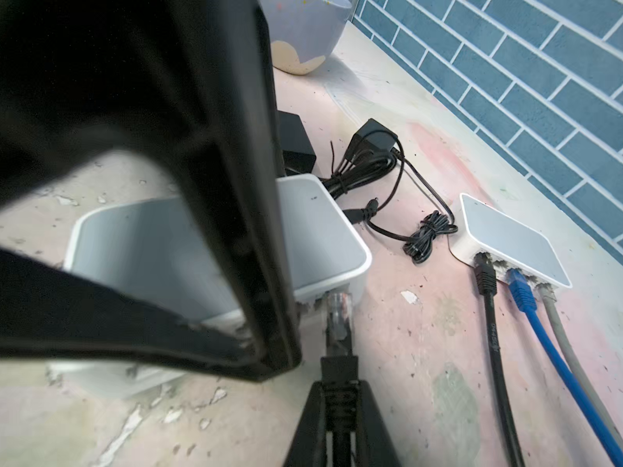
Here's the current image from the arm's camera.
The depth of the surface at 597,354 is 20.2 cm.
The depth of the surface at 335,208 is 12.5 cm.
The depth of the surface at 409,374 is 13.8 cm.
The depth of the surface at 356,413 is 8.0 cm.
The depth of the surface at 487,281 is 18.4 cm.
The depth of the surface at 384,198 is 23.5 cm.
